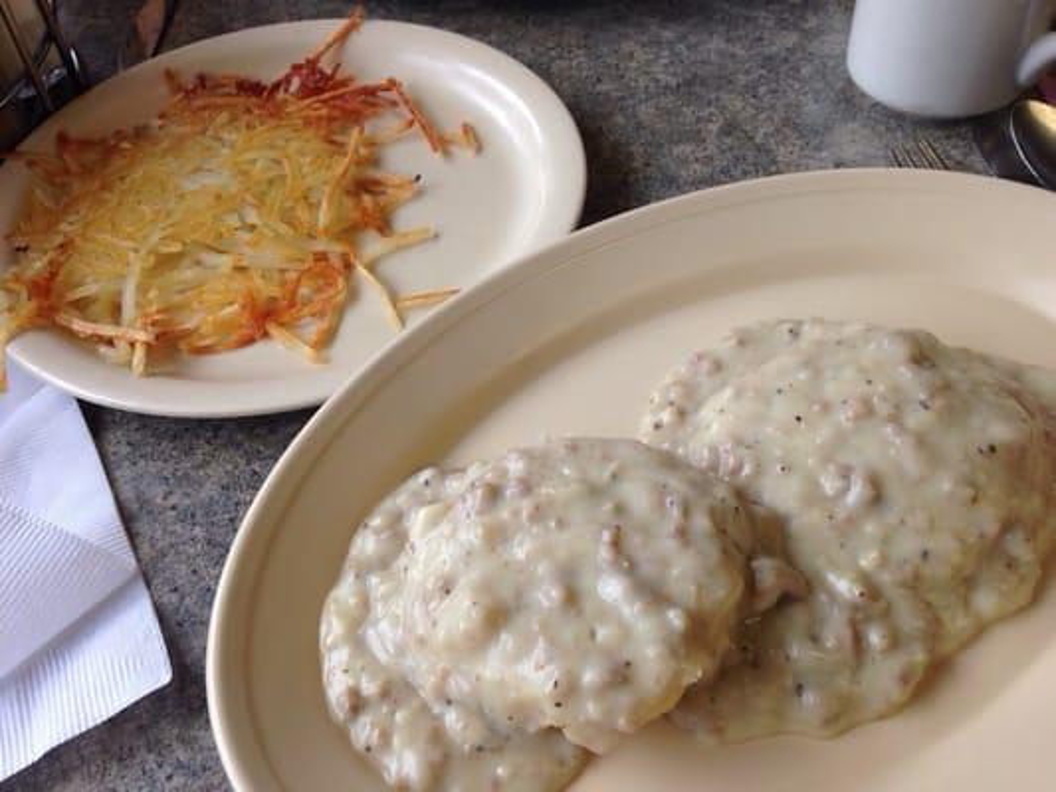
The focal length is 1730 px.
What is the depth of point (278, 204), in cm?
74.4
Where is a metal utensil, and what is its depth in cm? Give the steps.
Position in the image: (920, 157)
Endpoints: (892, 151), (951, 167)
Size in the image = sqrt((951 - 892)^2 + (167 - 151)^2) = 61 px
Real size: about 2.6 cm
Distance = focal length * real size / size in the image = 1730 * 2.6 / 61 = 73.7 cm
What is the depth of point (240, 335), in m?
0.69
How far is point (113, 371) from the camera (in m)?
0.67
